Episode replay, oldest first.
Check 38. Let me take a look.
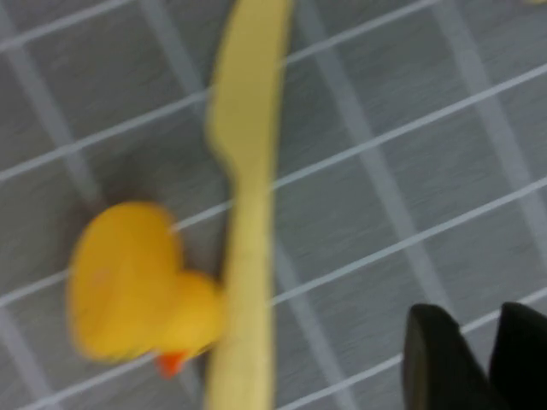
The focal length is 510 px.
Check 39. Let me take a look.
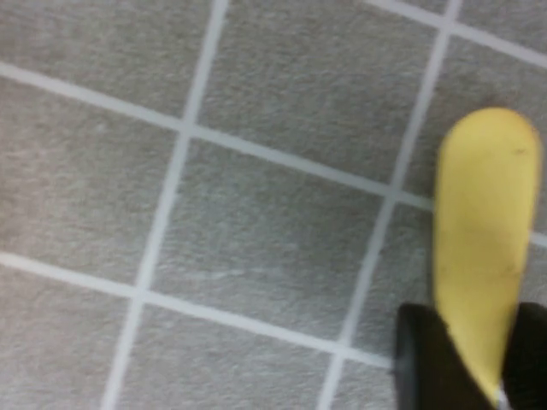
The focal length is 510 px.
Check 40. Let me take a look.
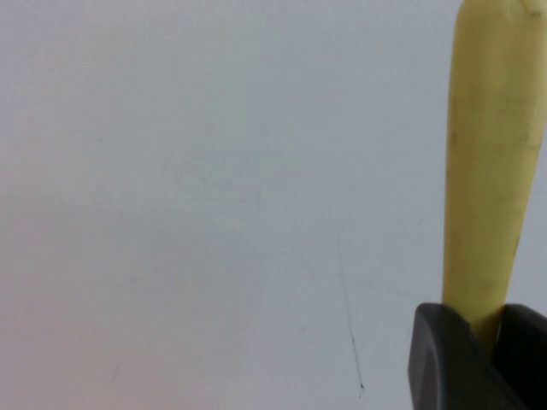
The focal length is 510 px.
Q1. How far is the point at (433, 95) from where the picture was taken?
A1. 260 mm.

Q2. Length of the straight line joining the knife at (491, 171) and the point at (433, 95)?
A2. 155 mm.

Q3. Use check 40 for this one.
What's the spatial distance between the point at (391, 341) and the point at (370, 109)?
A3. 133 mm.

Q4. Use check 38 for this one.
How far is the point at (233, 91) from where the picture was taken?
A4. 192 mm.

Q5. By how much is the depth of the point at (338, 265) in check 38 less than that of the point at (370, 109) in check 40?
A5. 51 mm.

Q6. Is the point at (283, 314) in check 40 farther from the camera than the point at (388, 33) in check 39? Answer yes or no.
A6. Yes.

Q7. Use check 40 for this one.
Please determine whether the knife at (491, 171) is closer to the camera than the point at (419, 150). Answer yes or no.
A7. Yes.

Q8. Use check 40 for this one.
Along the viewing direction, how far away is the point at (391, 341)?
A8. 296 mm.

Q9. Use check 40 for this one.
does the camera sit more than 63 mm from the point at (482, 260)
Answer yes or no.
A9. Yes.

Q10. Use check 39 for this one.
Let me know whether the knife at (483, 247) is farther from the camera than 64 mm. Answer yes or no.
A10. Yes.

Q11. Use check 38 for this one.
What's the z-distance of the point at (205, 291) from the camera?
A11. 186 mm.

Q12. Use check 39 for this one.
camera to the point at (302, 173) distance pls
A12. 129 mm.

